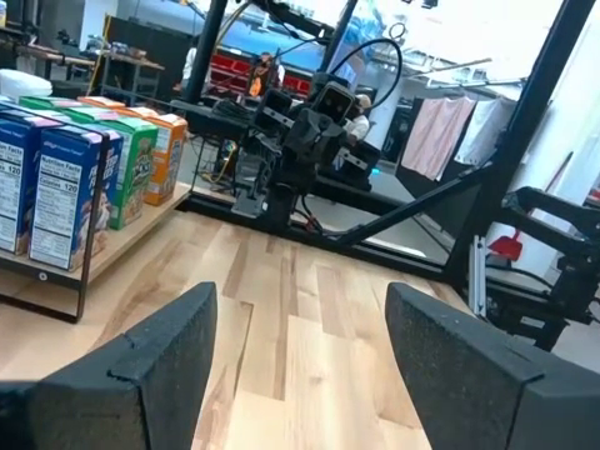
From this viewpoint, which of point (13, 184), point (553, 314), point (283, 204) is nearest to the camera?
point (13, 184)

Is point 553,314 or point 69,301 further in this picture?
point 553,314

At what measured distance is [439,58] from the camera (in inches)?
164.44

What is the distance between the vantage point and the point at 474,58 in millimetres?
4151

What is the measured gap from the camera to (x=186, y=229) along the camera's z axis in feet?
2.147

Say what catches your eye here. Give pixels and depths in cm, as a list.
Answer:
- shelf (149,224): 51.6 cm

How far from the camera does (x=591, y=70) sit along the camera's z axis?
3564 mm

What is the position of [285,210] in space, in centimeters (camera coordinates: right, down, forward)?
(-2.9, -2.7, 76.3)

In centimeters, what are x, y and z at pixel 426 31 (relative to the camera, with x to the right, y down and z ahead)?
(123.8, -190.3, 410.2)

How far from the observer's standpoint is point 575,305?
0.827 metres

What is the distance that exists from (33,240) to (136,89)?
447.2 centimetres

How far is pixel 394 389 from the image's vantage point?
0.423 m

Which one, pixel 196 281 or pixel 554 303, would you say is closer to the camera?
pixel 196 281

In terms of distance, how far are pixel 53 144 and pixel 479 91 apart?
16.282ft

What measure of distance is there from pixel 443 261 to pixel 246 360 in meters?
0.608

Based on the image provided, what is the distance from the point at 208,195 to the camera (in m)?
0.798

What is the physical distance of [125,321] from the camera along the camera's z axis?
38.6 cm

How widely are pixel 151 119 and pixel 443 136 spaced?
4733 millimetres
